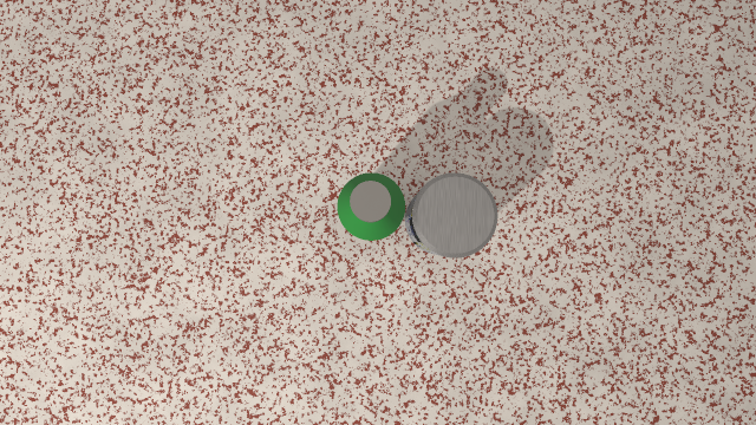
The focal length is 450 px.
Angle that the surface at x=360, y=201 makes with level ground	0°
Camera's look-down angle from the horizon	86°
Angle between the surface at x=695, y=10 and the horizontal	0°
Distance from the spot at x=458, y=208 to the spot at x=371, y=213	0.09 m
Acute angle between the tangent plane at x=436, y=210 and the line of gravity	90°
